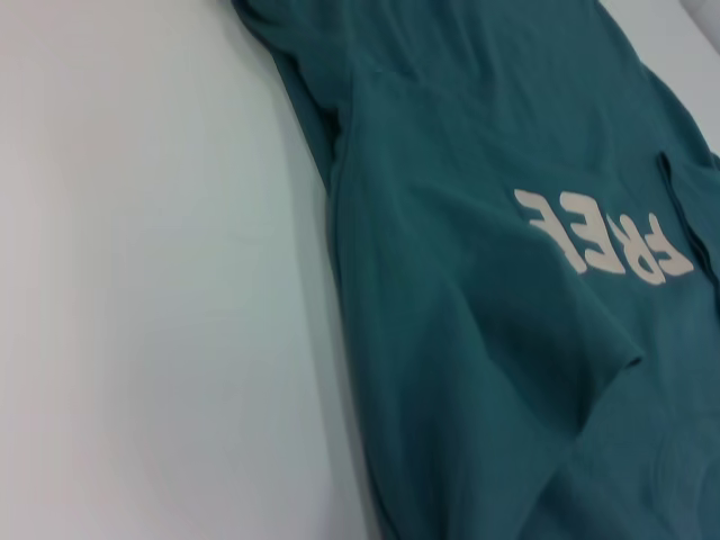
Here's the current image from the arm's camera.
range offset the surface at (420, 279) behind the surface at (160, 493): 0.08 meters
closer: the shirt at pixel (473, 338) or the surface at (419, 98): the shirt at pixel (473, 338)
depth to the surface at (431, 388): 0.23 meters
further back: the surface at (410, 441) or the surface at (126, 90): the surface at (126, 90)
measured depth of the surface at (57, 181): 0.22 meters
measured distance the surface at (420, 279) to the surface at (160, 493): 0.12 meters
